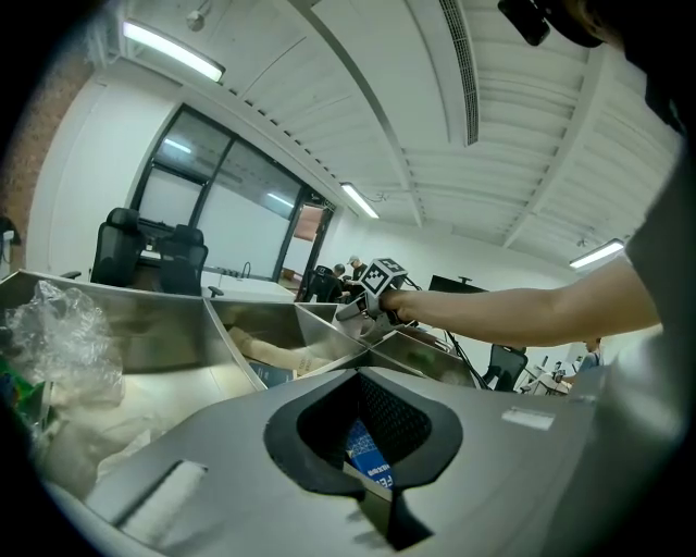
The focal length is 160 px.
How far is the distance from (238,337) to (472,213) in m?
3.41

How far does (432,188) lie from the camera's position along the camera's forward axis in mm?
2229

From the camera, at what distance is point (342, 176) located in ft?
9.52

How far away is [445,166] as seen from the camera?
169.9 cm

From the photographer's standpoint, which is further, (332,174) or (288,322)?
(332,174)

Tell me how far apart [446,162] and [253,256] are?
3271mm

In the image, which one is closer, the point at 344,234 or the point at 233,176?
the point at 233,176

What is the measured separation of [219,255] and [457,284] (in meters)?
4.00

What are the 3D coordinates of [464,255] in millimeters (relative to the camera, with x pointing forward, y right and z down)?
(2943, 2339, -488)

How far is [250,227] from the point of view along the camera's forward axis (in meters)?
2.47

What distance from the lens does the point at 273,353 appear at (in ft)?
0.84

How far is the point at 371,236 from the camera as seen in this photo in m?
3.97

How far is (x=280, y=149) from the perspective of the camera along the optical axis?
2053mm

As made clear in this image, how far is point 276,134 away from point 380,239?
2.96m

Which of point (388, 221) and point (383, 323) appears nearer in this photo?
point (383, 323)

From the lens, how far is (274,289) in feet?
8.44

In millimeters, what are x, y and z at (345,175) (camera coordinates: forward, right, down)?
(2828, -95, -1971)

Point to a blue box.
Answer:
(363,452)
